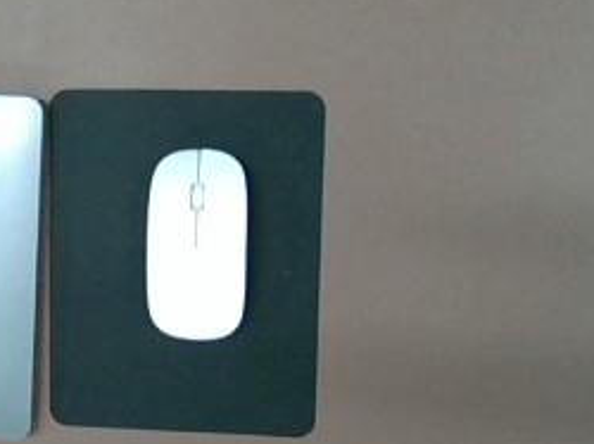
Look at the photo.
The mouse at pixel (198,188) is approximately 5.7 centimetres in width.
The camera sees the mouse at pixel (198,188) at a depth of 53.5 centimetres.
